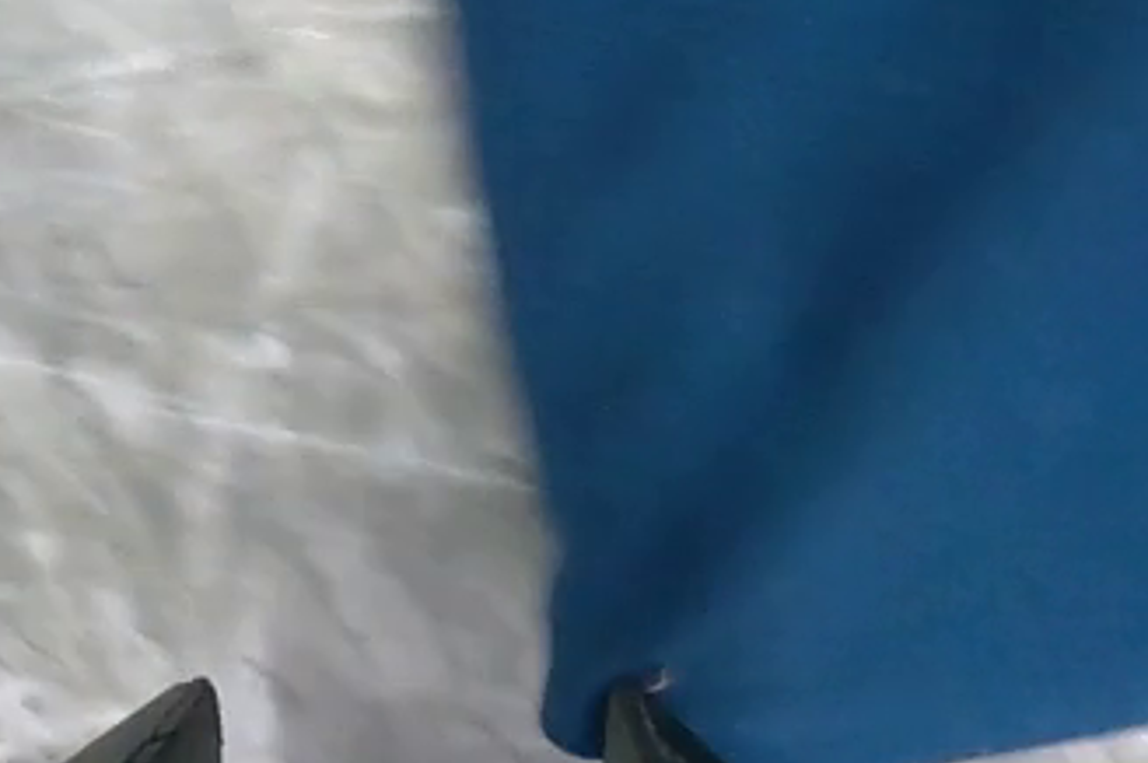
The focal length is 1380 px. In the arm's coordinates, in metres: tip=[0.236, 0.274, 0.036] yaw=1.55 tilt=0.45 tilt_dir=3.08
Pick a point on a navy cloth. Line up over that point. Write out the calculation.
Navy cloth: at (1013, 120)
Where the gripper would land: (410, 623)
Error right in the picture: about 0.065 m
Error up in the picture: about 0.060 m
Picture right, in the arm's axes = (cos(yaw), sin(yaw)) = (cos(1.55), sin(1.55)) = (0.021, 1.000)
Picture up, in the arm's axes = (-sin(yaw), cos(yaw)) = (-1.000, 0.021)
Move = error right * picture right + error up * picture up = 0.065 * (0.021, 1.000) + 0.060 * (-1.000, 0.021) = (-0.059, 0.066) m
Target = tip + move = (0.236, 0.274) + (-0.059, 0.066) = (0.177, 0.340) m
Distance to move = sqrt((-0.059)^2 + 0.066^2) = 0.089 m
Lined up to begin with (within 0.02 m)? 0.089 >= 0.02, so no
